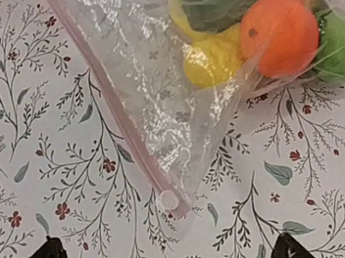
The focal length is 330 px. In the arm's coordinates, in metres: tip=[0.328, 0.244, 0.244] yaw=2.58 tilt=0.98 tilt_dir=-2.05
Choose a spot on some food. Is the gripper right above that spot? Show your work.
Food: pixel (261, 25)
Spot straight below the gripper: (201, 256)
Error right in the picture ≈ 0.069 m
Error up in the picture ≈ 0.178 m
Picture right, in the arm's axes = (cos(yaw), sin(yaw)) = (cos(2.58), sin(2.58)) = (-0.846, 0.533)
Picture up, in the arm's axes = (-sin(yaw), cos(yaw)) = (-0.533, -0.846)
Move = error right × picture right + error up × picture up = 0.069 × (-0.846, 0.533) + 0.178 × (-0.533, -0.846) = (-0.153, -0.114) m
Target = tip + move = (0.328, 0.244) + (-0.153, -0.114) = (0.175, 0.130) m
Distance to move = √((-0.153)² + (-0.114)²) = 0.191 m
Lined up (within 0.02 m)? 0.191 ≥ 0.02, so no
